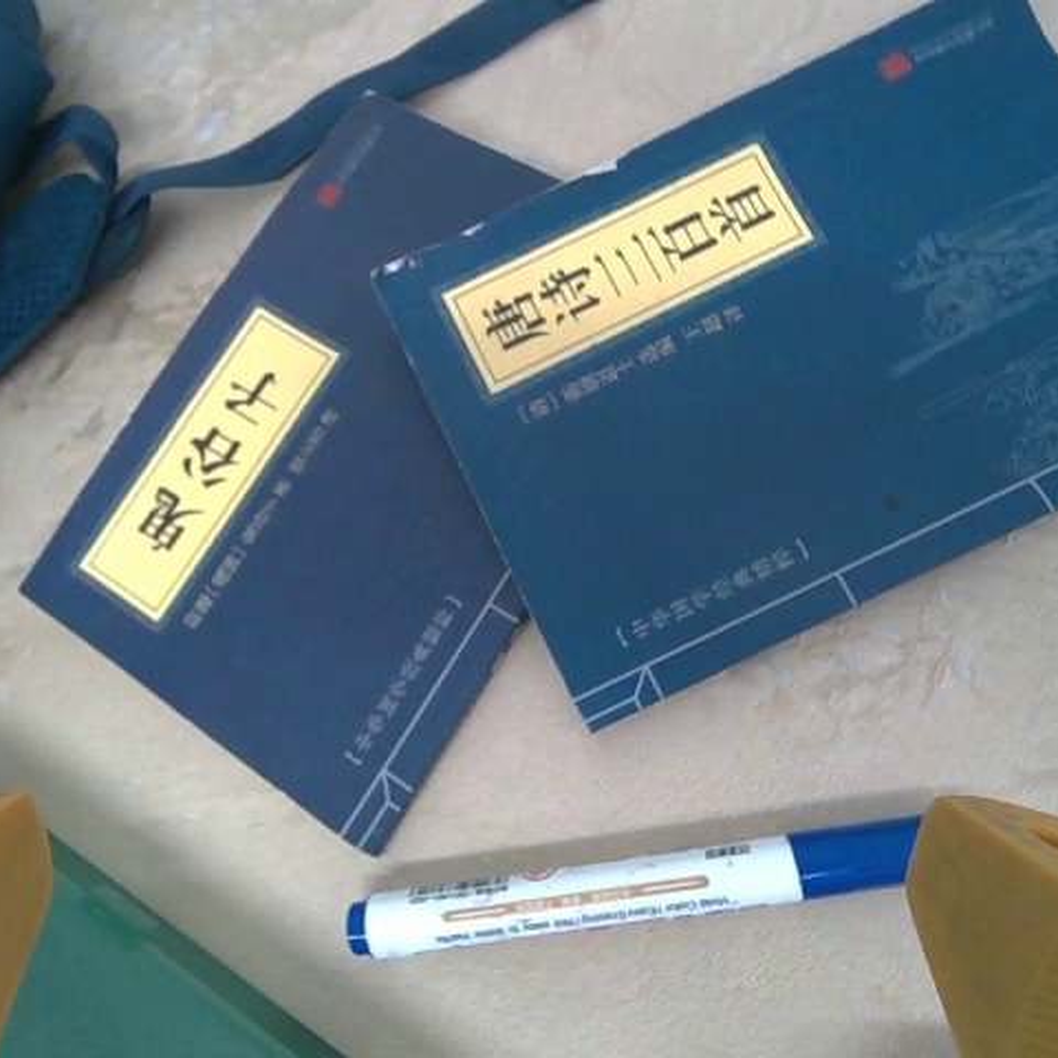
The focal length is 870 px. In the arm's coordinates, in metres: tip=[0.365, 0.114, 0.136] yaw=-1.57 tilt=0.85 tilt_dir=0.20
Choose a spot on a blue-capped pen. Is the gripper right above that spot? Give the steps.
Blue-capped pen: pixel (631, 889)
Spot straight below the gripper: (594, 843)
Error right in the image ≈ 0.009 m
Error up in the image ≈ -0.010 m
Image right, in the arm's axes = (cos(yaw), sin(yaw)) = (cos(-1.57), sin(-1.57)) = (0.001, -1.000)
Image up, in the arm's axes = (-sin(yaw), cos(yaw)) = (1.000, 0.001)
Move = error right × image right + error up × image up = 0.009 × (0.001, -1.000) + (-0.010) × (1.000, 0.001) = (-0.010, -0.009) m
Goal = tip + move = (0.365, 0.114) + (-0.010, -0.009) = (0.355, 0.105) m
Distance to move = √((-0.010)² + (-0.009)²) = 0.013 m
Lined up (within 0.02 m)? 0.013 < 0.02, so yes
